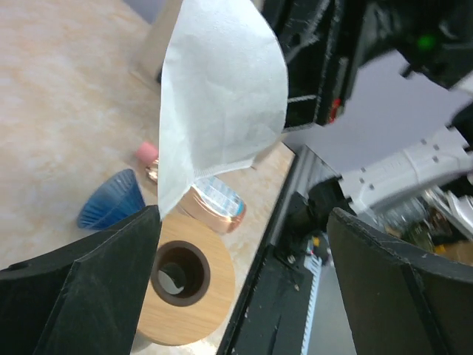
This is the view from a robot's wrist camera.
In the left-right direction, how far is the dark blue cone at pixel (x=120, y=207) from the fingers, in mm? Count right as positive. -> -147
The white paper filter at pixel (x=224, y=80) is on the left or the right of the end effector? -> left
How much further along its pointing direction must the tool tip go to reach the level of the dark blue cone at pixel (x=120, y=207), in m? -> 0.114
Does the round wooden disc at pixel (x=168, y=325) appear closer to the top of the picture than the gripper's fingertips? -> no
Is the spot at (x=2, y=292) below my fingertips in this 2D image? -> yes
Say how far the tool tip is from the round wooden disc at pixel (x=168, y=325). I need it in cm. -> 14.9
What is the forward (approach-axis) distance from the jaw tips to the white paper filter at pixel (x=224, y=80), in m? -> 0.057
